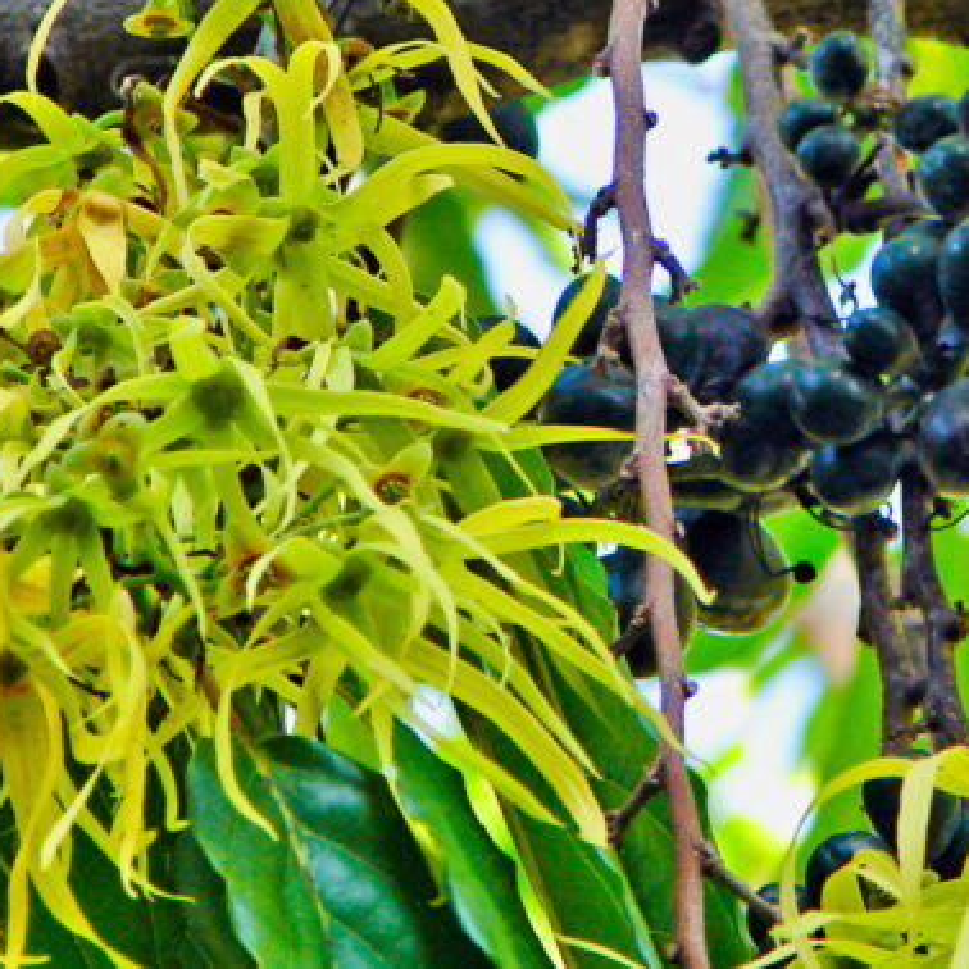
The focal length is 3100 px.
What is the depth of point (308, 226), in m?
0.42
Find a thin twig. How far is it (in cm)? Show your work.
Location: (934, 613)
Endpoints: (911, 470), (954, 744)
Span in the image = √((954 − 911)² + (744 − 470)²) = 277 px
Physical span ≈ 4.1 cm
Distance = focal length × physical span / span in the image = 3100 × 4.1 / 277 = 45.9 cm
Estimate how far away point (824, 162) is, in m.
0.51
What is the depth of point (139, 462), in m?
0.38
